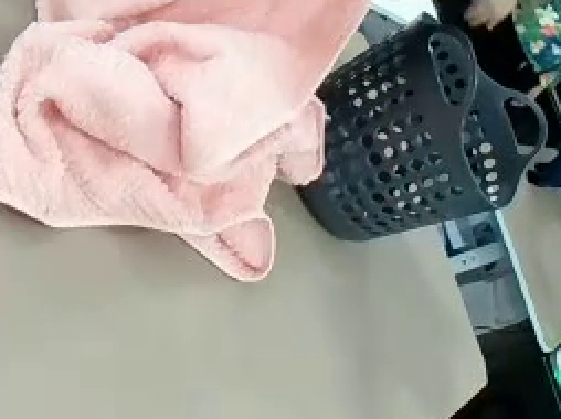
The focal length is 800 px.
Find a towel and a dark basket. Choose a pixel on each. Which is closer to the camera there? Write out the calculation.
Towel: pixel (153, 102), depth ~ 59.2 cm
Dark basket: pixel (422, 151), depth ~ 81.2 cm
Compare the depths: 59.2 < 81.2
Closer to the camera: towel
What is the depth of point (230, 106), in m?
0.62
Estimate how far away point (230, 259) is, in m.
0.73
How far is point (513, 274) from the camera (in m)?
2.09
